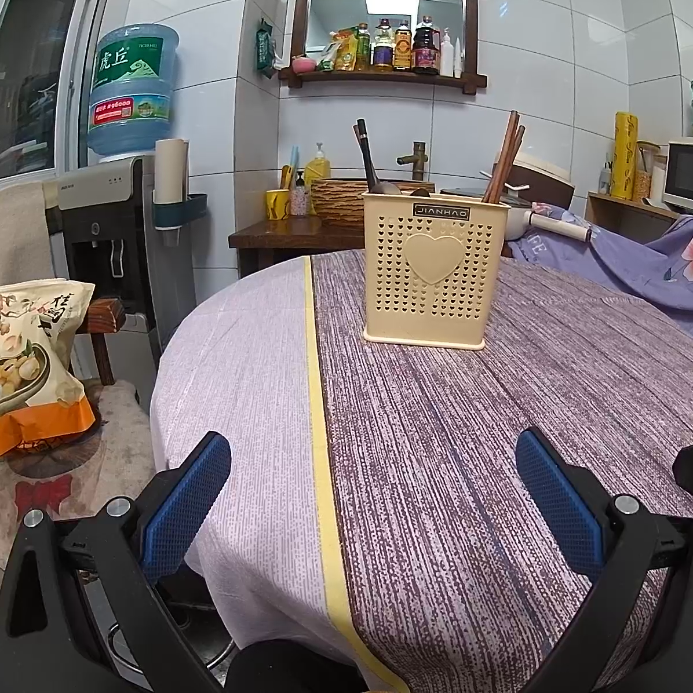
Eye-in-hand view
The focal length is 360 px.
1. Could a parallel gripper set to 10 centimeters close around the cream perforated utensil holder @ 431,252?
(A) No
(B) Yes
(A)
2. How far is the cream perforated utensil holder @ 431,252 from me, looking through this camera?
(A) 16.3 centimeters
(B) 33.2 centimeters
(B)
